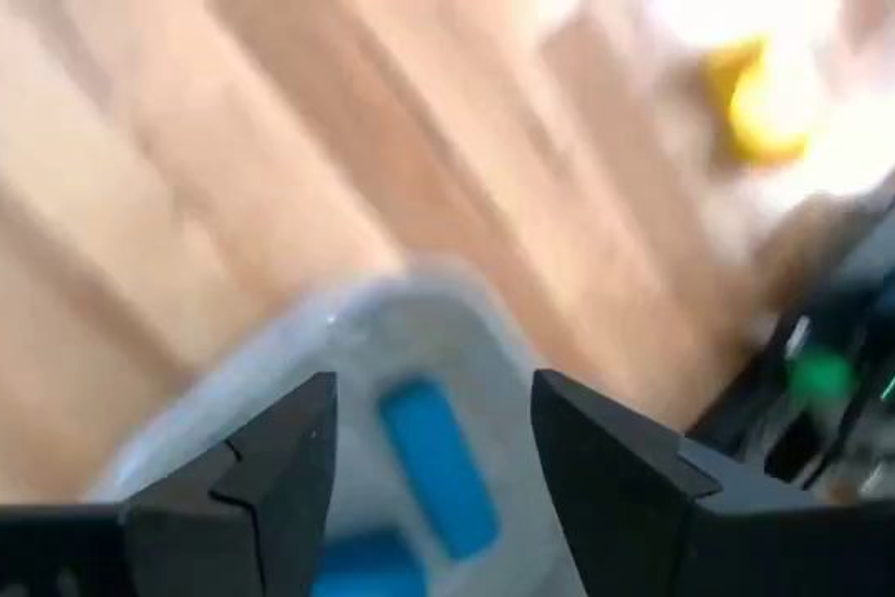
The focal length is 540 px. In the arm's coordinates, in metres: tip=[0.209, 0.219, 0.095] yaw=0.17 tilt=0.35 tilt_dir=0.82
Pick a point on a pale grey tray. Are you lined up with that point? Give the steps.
Pale grey tray: at (345, 359)
Where the gripper would land: (340, 307)
Error right in the picture ~ 0.002 m
Error up in the picture ~ -0.021 m
Picture right, in the arm's axes = (cos(yaw), sin(yaw)) = (cos(0.17), sin(0.17)) = (0.986, 0.169)
Picture up, in the arm's axes = (-sin(yaw), cos(yaw)) = (-0.169, 0.986)
Move = error right * picture right + error up * picture up = 0.002 * (0.986, 0.169) + (-0.021) * (-0.169, 0.986) = (0.006, -0.020) m
Goal = tip + move = (0.209, 0.219) + (0.006, -0.020) = (0.215, 0.199) m
Length of the move = sqrt(0.006**2 + (-0.020)**2) = 0.021 m
Lined up (within 0.02 m)? 0.021 >= 0.02, so no
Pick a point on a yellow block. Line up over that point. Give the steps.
Yellow block: at (759, 92)
Where the gripper would land: (340, 307)
Error right in the picture ~ 0.201 m
Error up in the picture ~ 0.095 m
Picture right, in the arm's axes = (cos(yaw), sin(yaw)) = (cos(0.17), sin(0.17)) = (0.986, 0.169)
Picture up, in the arm's axes = (-sin(yaw), cos(yaw)) = (-0.169, 0.986)
Move = error right * picture right + error up * picture up = 0.201 * (0.986, 0.169) + 0.095 * (-0.169, 0.986) = (0.182, 0.128) m
Goal = tip + move = (0.209, 0.219) + (0.182, 0.128) = (0.391, 0.347) m
Length of the move = sqrt(0.182**2 + 0.128**2) = 0.223 m
Lined up to begin with (within 0.02 m)? 0.223 >= 0.02, so no
